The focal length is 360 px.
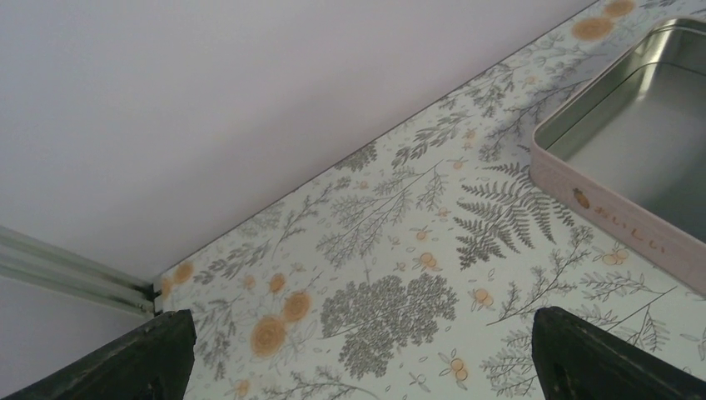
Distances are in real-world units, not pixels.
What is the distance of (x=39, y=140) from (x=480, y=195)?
1.327 feet

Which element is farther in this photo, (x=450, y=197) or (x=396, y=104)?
(x=396, y=104)

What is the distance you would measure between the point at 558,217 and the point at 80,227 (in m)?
0.483

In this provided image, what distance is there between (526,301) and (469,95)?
24.6cm

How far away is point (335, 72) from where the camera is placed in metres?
0.376

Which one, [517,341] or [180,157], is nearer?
[517,341]

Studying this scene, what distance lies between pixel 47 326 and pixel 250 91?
1.028ft

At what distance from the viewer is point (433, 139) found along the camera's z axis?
0.414 m

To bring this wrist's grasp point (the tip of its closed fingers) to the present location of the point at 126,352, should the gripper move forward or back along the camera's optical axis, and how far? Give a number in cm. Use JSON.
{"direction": "back", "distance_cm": 2.5}

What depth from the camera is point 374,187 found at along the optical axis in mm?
410

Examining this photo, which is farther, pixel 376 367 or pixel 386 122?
pixel 386 122

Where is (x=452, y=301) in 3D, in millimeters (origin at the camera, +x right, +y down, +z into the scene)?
(86, 90, 316)

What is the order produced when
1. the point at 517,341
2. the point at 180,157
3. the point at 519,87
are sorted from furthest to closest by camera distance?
the point at 519,87 → the point at 180,157 → the point at 517,341

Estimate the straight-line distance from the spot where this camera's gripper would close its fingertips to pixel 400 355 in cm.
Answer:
23.9

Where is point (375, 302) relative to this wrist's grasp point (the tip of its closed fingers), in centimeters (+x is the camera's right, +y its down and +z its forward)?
(1.8, 6.3, 24.6)

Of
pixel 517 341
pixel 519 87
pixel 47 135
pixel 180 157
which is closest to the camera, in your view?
pixel 517 341

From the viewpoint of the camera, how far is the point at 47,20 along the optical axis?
0.254 metres

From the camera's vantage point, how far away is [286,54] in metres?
0.341

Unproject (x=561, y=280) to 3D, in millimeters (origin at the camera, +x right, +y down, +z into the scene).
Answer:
(170, 67, 293)

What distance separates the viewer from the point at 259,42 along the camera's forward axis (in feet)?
1.061

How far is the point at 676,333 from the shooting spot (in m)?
0.251

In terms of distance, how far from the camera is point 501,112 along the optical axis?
399mm

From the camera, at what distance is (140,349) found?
0.074 m

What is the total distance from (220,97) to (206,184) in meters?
0.112

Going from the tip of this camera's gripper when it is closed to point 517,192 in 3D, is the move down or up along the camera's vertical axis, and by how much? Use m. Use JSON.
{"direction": "up", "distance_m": 0.040}

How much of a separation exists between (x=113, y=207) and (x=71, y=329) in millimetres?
136

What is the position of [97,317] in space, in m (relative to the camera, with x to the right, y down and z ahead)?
(-0.300, 0.139, 0.417)
